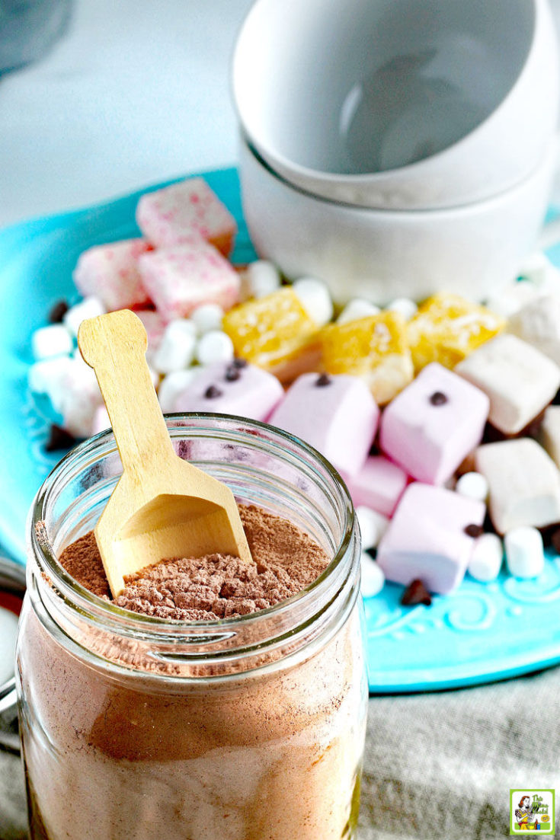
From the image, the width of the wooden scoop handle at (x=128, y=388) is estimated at 1.2 centimetres.
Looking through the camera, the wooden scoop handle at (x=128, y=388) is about 35.8 centimetres away.
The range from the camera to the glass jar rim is 32.6 centimetres.
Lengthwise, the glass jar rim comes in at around 7.6 centimetres.
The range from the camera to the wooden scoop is 36.5 centimetres.
